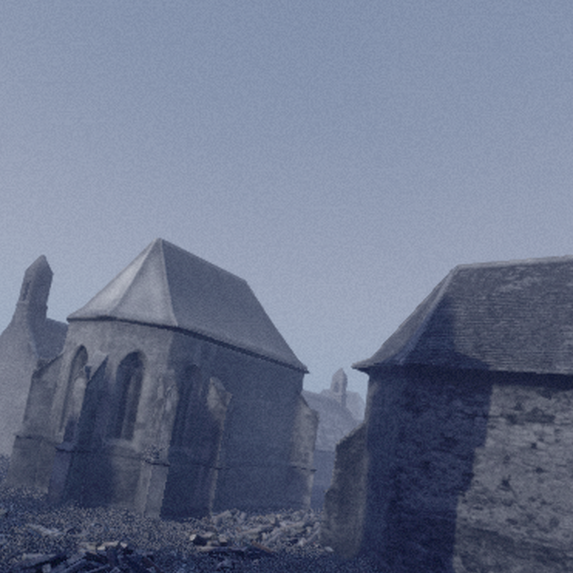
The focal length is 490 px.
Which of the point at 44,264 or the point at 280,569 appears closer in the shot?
the point at 280,569

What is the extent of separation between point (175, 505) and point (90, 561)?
26.9 ft

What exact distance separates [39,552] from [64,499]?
5.21 meters

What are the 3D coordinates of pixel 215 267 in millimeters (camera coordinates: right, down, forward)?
(-3948, -854, 26630)

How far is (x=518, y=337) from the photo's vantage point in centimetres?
1605

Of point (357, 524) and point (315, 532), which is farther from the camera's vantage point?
point (315, 532)

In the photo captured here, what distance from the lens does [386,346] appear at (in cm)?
1990

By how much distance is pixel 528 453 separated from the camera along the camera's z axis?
14393 millimetres

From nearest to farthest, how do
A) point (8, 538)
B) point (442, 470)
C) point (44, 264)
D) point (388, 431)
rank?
point (8, 538)
point (442, 470)
point (388, 431)
point (44, 264)

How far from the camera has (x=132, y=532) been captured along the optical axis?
14.5m

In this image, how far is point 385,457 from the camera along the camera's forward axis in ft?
56.5

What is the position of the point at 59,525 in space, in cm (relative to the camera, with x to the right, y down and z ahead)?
(-723, 765, 1434)

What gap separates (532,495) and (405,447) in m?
3.72

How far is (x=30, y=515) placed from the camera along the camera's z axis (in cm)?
1412

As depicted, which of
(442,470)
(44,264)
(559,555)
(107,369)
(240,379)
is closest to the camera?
(559,555)

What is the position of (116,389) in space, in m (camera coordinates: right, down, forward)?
(-6.85, 4.21, 18.85)

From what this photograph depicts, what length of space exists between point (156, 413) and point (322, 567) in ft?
26.9

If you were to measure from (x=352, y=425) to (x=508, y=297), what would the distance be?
4508 cm

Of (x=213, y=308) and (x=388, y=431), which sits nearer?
(x=388, y=431)

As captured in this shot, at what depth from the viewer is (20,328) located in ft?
98.9

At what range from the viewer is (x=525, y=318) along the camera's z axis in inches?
657

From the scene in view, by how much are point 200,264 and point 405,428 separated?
1353cm

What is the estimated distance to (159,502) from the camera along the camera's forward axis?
17.1 m
